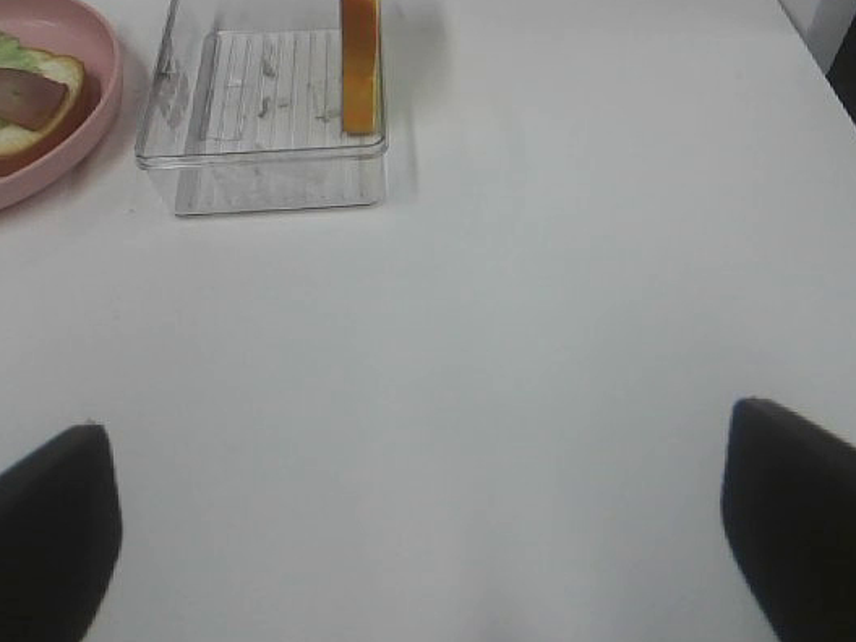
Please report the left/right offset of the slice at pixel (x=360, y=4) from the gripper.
left 0.7 in

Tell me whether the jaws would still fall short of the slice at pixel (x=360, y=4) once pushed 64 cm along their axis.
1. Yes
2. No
2

